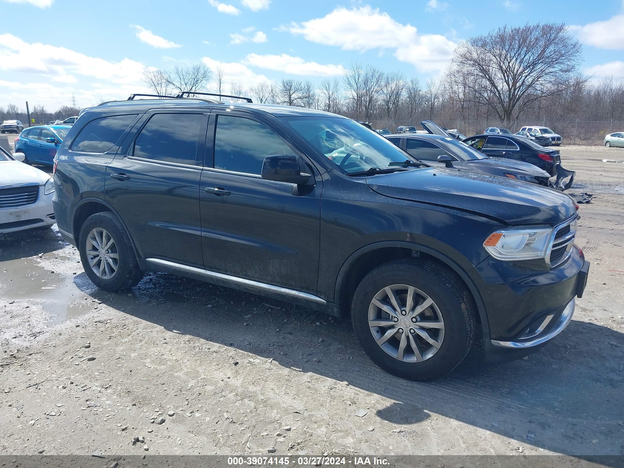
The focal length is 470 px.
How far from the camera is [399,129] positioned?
44844mm

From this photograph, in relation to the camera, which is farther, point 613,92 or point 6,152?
point 613,92

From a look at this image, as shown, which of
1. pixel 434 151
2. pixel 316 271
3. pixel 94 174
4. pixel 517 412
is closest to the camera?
pixel 517 412

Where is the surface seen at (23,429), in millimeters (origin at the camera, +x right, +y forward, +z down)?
(-1746, 2830, 1184)

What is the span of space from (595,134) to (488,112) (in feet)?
45.7

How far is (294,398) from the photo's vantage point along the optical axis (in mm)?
3152

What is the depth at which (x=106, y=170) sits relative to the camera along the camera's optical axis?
4789mm

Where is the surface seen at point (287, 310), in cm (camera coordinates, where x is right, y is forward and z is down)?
(-24, 460, 75)

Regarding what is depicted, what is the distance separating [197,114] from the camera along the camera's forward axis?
4.35 m

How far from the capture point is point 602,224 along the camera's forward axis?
852cm

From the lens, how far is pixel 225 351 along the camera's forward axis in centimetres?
380

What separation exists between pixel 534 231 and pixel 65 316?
416 centimetres

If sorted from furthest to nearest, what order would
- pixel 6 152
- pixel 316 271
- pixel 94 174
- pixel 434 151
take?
pixel 434 151 > pixel 6 152 > pixel 94 174 > pixel 316 271

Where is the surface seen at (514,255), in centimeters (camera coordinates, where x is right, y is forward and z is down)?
(127, 294, 14)

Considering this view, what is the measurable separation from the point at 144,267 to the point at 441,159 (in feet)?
14.1

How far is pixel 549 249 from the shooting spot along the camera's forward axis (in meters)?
3.01

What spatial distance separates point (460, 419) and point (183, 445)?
1.69 meters

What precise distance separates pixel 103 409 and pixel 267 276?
1.52 m

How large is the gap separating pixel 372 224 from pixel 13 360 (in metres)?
2.98

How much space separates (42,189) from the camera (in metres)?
7.34

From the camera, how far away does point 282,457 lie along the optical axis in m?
2.59

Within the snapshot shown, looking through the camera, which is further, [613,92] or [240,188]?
[613,92]

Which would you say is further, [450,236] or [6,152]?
[6,152]
